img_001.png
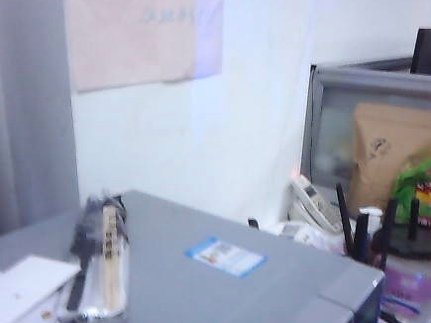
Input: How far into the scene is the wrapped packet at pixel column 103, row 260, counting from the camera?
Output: 373 mm from the camera.
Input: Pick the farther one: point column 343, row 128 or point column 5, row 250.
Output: Point column 343, row 128, it's more distant.
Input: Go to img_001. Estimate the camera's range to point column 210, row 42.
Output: Approximately 748 mm.
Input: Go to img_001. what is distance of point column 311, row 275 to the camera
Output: Estimated at 383 mm.
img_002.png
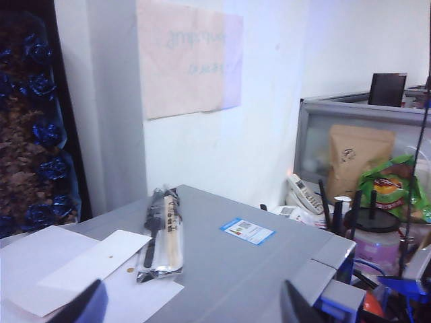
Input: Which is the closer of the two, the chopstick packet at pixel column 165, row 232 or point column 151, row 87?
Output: Going with the chopstick packet at pixel column 165, row 232.
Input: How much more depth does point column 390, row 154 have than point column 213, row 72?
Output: Point column 390, row 154 is farther by 198 mm.
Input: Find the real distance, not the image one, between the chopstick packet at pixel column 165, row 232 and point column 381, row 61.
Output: They're about 1953 mm apart.
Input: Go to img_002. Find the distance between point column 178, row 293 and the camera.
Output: 295 mm from the camera.
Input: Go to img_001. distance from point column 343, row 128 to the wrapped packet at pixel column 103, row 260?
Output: Around 930 mm.
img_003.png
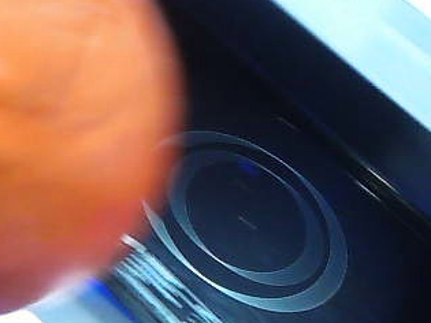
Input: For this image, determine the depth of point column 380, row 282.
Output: Estimated at 469 mm.
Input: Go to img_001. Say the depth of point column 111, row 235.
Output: 416 mm, roughly.
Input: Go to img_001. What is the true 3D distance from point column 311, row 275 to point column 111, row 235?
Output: 185 mm
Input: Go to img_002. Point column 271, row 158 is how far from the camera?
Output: It's about 959 mm away.
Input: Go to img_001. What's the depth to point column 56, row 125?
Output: About 613 mm.
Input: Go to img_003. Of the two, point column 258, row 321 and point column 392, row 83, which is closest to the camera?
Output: Looks like point column 392, row 83.
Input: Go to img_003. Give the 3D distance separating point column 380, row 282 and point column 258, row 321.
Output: Looks like 121 mm.
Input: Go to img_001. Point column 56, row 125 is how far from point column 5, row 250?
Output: Roughly 249 mm.
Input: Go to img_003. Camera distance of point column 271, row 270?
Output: Looks like 435 mm.
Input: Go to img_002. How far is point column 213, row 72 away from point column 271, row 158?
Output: Approximately 371 mm.
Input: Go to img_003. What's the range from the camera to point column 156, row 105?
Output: Maybe 104 mm.
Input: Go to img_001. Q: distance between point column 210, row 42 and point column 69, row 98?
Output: roughly 271 mm
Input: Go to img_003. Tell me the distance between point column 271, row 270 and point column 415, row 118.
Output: I get 239 mm.
